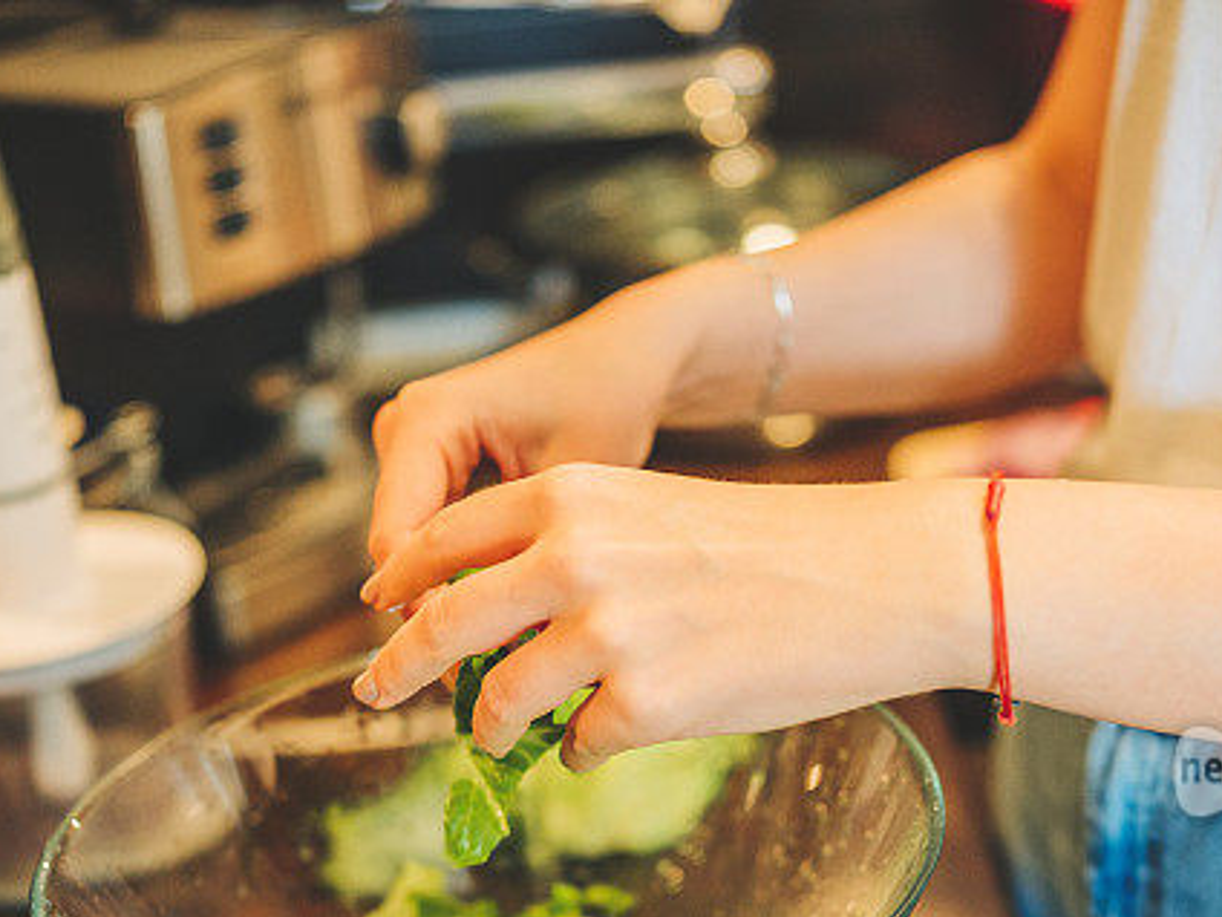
Say the depth of the blender cup seen at (27, 690). Give it in cm. No need to be exact. Number only.
92
dist the silver chain bracelet seen at (779, 333) to the immersion blender seen at (10, 526) (cm)? No need to be exact. Number only.
29
Which is closer to where the photo was taken from, the red string bracelet seen at (998, 595) or the silver chain bracelet seen at (779, 333)?
red string bracelet
